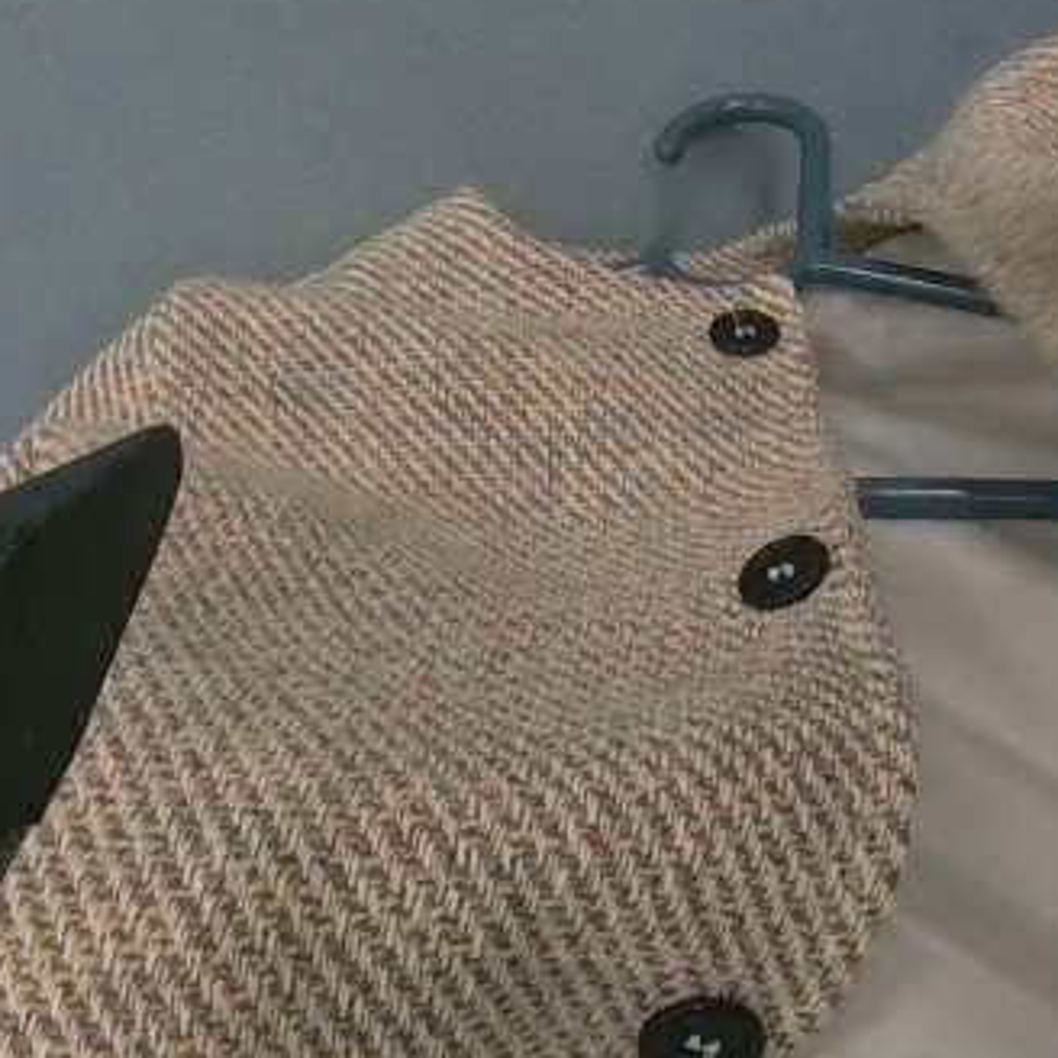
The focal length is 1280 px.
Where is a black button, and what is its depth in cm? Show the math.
Location: (698, 1040)
Edges: (640, 1041), (762, 1041)
Span in the image = 762 - 640 = 122 px
Physical span ≈ 1.8 cm
Distance = focal length · physical span / span in the image = 1280 · 1.8 / 122 = 18.9 cm
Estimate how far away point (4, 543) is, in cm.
9.5
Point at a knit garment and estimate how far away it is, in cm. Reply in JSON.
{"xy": [517, 853], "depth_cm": 17.0}
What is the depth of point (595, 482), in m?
0.281
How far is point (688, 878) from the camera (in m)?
0.174
